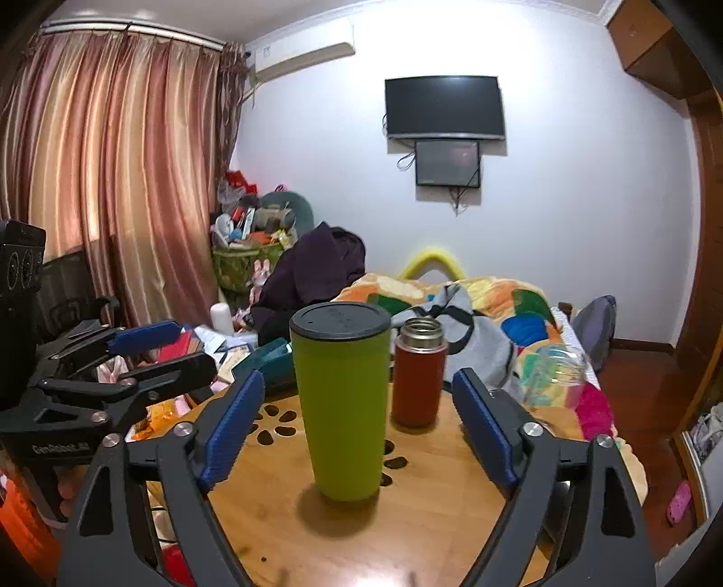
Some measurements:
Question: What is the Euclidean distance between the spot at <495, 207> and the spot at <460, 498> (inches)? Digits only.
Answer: 66.6

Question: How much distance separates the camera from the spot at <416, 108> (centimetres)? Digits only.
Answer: 141.4

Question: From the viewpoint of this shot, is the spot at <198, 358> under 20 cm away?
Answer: yes

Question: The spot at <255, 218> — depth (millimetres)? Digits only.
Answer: 1915

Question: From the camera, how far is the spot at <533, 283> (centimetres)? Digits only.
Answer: 155.2

